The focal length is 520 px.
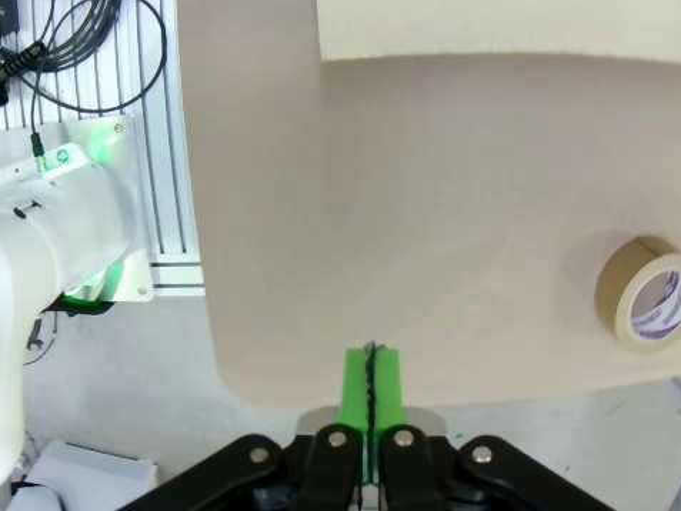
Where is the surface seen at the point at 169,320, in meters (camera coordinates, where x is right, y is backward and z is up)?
(-0.533, -1.524, -0.204)

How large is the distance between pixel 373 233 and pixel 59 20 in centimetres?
45.7

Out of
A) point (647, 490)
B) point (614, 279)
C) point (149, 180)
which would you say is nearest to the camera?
point (614, 279)

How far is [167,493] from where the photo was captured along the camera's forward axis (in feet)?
0.310

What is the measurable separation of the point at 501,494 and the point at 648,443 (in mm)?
2173

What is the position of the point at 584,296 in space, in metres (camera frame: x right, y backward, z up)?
(0.246, -0.475, -0.042)

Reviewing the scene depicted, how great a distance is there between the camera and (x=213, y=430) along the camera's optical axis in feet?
5.473

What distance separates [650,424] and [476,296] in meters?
1.766

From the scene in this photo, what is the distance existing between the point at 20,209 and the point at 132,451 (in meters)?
1.585

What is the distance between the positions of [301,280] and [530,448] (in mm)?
1601

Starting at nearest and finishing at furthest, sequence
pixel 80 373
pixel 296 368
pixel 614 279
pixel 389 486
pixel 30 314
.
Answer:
pixel 389 486
pixel 30 314
pixel 614 279
pixel 296 368
pixel 80 373

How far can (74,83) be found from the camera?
53.8 cm

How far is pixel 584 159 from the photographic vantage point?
42.6 centimetres

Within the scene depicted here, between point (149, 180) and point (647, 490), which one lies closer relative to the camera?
point (149, 180)

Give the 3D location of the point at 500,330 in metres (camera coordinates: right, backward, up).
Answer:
(0.159, -0.489, -0.075)

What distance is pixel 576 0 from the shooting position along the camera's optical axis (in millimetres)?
271

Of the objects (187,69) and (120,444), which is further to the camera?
(120,444)

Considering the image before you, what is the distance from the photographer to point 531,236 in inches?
17.81

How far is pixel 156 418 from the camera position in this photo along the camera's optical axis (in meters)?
1.656

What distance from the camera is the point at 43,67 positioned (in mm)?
518

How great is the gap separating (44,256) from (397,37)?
0.363 m

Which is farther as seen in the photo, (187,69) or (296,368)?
(296,368)

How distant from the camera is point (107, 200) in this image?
544mm
